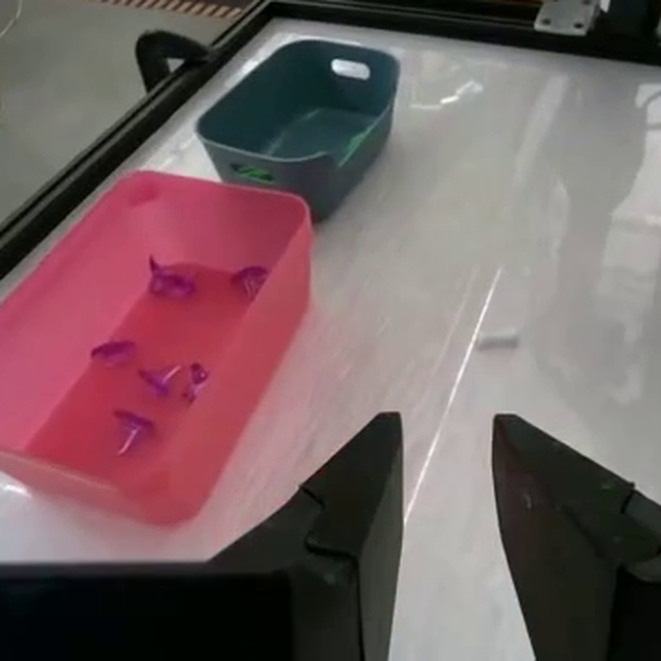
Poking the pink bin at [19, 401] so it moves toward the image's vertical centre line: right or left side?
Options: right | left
left
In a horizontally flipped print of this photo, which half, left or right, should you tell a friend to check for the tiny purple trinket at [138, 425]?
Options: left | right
right
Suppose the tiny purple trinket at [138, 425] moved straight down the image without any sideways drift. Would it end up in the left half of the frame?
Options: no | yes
yes
